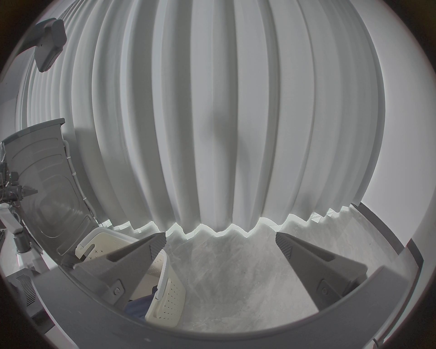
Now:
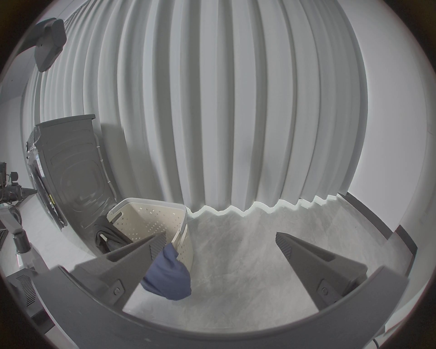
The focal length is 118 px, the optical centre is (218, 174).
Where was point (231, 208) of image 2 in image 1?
[233, 227]
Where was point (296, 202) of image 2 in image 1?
[308, 217]
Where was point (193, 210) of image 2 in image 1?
[185, 231]
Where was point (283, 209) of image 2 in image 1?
[294, 227]
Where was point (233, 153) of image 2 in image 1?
[236, 163]
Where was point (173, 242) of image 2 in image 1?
[146, 314]
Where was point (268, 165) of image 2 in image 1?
[280, 177]
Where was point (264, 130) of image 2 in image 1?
[277, 132]
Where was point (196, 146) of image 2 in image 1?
[186, 153]
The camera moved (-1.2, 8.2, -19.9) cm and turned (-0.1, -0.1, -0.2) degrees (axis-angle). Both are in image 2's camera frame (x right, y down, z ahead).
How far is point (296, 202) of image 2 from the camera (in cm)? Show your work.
Same point in image 1: (308, 217)
Lens distortion: too large to triangulate
Depth by eye ≈ 90.1 cm
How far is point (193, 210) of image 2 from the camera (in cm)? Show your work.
Same point in image 1: (185, 231)
Lens distortion: too large to triangulate
Depth by eye ≈ 91.3 cm
